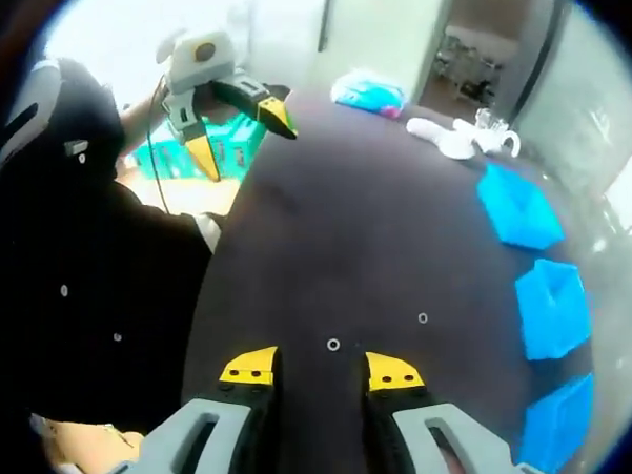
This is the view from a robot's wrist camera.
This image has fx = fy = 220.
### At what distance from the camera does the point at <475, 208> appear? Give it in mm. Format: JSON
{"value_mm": 264}

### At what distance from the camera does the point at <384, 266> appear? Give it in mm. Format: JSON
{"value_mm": 200}

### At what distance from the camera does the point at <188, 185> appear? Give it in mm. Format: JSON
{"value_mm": 1247}

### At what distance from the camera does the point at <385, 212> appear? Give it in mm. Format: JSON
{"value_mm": 238}

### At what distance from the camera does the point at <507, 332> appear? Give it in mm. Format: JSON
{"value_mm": 162}

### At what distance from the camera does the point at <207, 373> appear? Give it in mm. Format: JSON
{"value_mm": 135}

